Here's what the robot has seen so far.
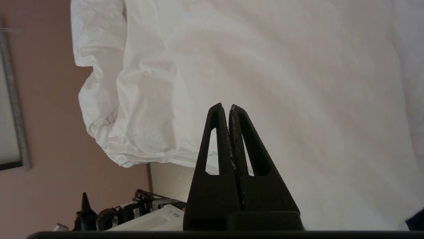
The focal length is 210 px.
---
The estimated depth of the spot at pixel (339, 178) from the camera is 23 centimeters.
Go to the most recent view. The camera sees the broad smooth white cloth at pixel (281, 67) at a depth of 25 centimeters.
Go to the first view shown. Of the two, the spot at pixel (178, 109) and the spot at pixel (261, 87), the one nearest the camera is the spot at pixel (261, 87).
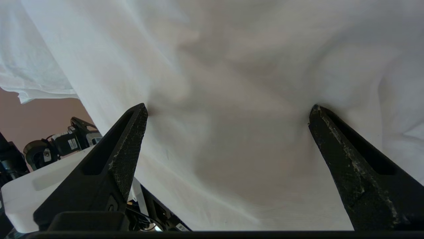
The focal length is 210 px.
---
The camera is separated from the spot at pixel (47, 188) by 46 centimeters.
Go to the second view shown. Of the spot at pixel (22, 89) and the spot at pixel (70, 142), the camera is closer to the spot at pixel (22, 89).
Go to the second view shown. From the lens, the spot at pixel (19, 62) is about 38 centimeters away.
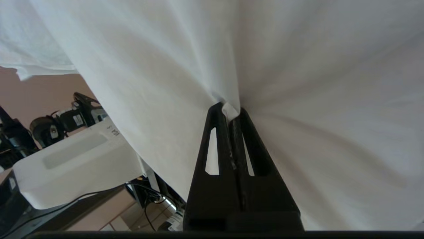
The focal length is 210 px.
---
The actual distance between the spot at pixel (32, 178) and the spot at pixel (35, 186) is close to 3 centimeters.
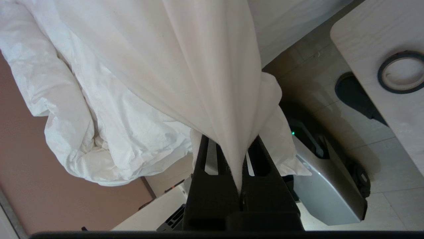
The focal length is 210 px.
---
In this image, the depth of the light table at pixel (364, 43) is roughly 32 centimeters.
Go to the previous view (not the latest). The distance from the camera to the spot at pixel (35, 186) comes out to 42 centimeters.
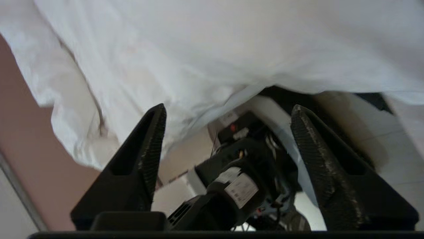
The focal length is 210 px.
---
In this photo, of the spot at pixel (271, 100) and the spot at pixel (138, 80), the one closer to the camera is the spot at pixel (138, 80).
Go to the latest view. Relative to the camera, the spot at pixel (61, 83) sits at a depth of 79 centimeters.
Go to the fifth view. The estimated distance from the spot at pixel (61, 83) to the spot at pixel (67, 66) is 7 centimeters.
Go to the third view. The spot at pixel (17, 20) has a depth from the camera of 32 centimeters.
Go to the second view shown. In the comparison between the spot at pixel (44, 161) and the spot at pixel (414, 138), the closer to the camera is the spot at pixel (414, 138).
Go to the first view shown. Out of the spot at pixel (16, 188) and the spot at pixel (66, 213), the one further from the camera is the spot at pixel (66, 213).
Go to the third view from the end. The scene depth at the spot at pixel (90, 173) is 49 centimeters.
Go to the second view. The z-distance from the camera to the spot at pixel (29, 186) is 47 centimeters.
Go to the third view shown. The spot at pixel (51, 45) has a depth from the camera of 36 centimeters.
